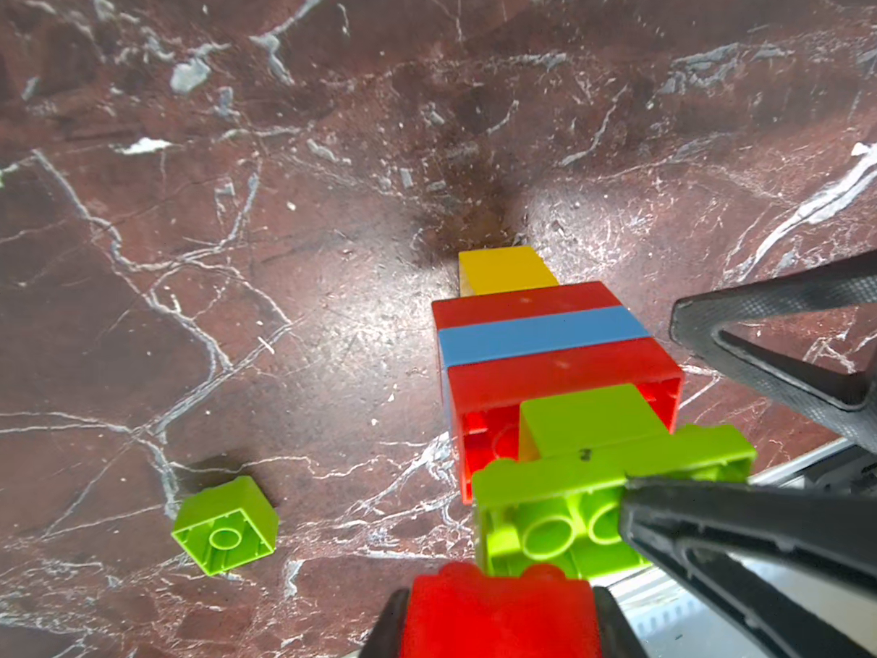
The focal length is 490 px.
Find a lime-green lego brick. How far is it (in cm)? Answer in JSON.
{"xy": [228, 520], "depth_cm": 22.1}
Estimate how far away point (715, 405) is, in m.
0.294
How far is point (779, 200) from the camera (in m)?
0.236
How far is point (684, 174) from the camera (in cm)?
21.8
